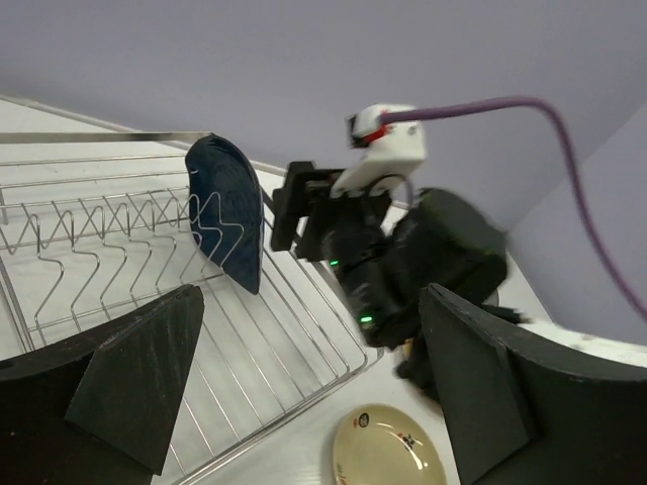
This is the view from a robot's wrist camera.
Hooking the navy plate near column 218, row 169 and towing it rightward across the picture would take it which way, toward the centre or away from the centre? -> toward the centre
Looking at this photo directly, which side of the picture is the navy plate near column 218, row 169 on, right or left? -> left
